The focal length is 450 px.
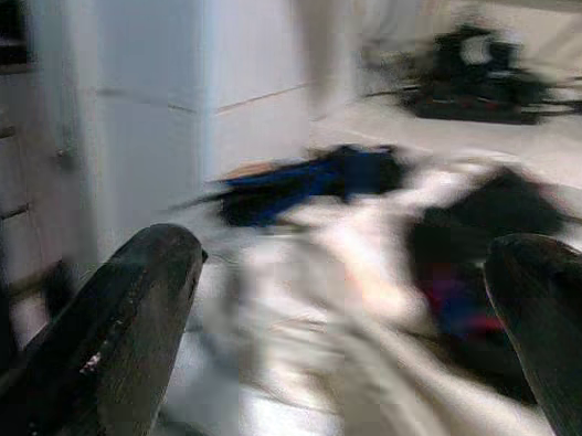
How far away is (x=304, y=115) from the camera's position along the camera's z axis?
62.4 centimetres

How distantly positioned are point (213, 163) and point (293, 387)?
27.4cm

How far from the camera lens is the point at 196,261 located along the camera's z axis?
10.0cm

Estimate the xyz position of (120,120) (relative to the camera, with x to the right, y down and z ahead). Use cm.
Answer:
(-17.6, -10.1, 46.8)

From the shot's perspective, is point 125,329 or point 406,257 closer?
point 125,329

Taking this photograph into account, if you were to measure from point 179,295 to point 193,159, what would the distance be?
37.6cm

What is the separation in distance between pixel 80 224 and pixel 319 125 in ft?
1.165

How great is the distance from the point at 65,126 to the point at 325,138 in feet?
1.159

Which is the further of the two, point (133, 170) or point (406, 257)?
point (133, 170)

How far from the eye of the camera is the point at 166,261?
8.3cm

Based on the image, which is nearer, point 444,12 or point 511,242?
point 511,242

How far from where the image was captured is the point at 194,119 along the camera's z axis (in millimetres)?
433

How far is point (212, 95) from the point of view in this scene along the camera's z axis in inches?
16.65

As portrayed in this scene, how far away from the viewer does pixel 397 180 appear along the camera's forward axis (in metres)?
0.363

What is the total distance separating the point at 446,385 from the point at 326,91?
1.748ft

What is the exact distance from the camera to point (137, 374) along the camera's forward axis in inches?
2.82

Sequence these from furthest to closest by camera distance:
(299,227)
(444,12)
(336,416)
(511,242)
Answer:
(444,12), (299,227), (336,416), (511,242)

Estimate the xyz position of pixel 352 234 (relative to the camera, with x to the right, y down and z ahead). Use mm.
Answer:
(42, 11, 301)

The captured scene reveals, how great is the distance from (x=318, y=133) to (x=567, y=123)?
1.595 feet

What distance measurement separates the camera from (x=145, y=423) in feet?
0.252

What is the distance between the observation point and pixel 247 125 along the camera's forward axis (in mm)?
497

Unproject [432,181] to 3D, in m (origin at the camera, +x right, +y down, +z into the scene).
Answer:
(0.116, -0.030, 0.361)

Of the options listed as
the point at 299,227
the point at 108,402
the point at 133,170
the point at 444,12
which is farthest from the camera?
the point at 444,12
